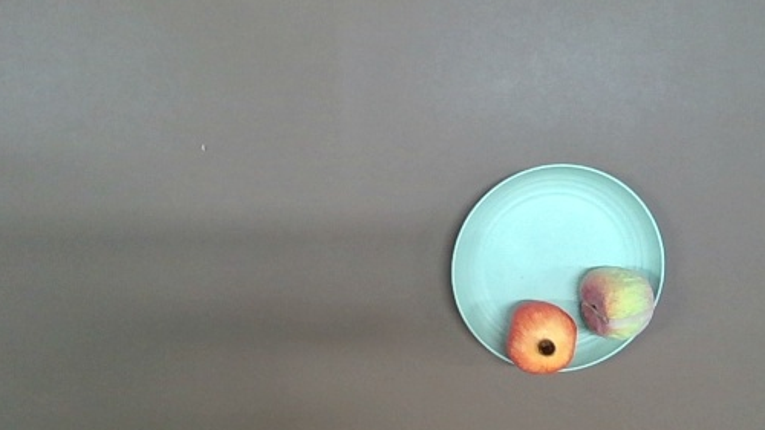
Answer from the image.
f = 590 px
- Estimate the width of the fruit @ (x=543, y=329): is it above 0.2 metres?
- nope
- Could you work out how the plate @ (x=553, y=222) must move to reach the fruit @ (x=543, y=329), in terms of the camera's left/right, up/down and forward/back? Measure in meters.
- 0.016 metres to the left, 0.111 metres down and 0.038 metres back
